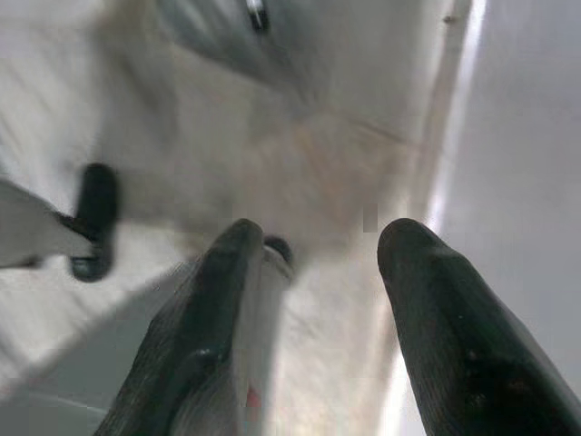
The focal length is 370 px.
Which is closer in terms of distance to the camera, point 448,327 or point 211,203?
point 448,327

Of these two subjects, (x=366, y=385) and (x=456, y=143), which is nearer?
(x=456, y=143)

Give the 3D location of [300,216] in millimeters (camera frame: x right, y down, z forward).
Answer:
(17, 5, 615)

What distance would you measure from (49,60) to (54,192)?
0.714 feet

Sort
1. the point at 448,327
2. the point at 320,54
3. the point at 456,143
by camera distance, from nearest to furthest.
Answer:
the point at 448,327
the point at 456,143
the point at 320,54

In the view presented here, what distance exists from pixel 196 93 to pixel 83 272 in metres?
0.33

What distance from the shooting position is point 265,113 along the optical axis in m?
0.60

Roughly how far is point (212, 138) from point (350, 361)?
0.45m

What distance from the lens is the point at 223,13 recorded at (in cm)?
59.4

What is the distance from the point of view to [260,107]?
0.60 m

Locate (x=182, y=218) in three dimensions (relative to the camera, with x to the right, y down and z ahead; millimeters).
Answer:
(-183, 8, 619)

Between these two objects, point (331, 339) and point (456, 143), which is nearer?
point (456, 143)

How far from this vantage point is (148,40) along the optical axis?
599 millimetres

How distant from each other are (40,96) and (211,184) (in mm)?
320

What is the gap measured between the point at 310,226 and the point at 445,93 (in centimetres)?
29.7

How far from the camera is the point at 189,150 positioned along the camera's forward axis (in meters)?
0.61

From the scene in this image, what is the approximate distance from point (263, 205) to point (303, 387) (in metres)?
0.33

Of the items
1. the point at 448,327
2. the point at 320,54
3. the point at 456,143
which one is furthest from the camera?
the point at 320,54

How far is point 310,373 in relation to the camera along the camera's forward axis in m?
0.64

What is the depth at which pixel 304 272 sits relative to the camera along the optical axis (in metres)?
0.62

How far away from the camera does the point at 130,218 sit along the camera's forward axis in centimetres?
62.3

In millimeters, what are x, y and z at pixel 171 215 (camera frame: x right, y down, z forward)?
(-201, 3, 620)

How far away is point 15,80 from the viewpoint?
60.8 cm
